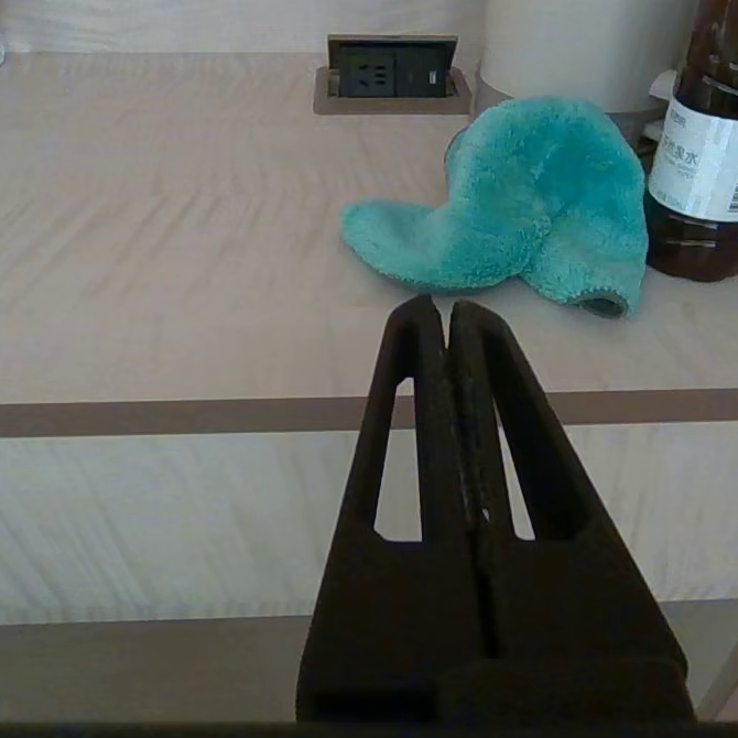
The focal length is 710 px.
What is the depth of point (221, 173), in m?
0.496
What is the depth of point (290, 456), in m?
0.328
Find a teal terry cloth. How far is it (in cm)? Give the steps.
Pixel: (541, 221)
Edges: (487, 286), (513, 100)
Size in the image = √((513 − 487)² + (286 − 100)²) = 188 px
Actual size ≈ 10.2 cm
Distance = focal length × actual size ÷ size in the image = 710 × 10.2 ÷ 188 = 38.5 cm
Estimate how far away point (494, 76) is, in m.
0.494
